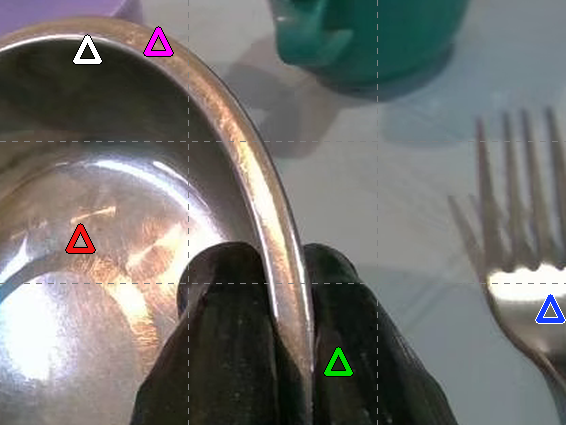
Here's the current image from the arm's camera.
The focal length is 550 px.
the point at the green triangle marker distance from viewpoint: 0.06 metres
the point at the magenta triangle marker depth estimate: 0.10 metres
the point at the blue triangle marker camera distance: 0.13 metres
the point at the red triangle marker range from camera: 0.14 metres
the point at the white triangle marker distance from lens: 0.11 metres
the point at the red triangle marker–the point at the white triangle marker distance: 0.05 metres
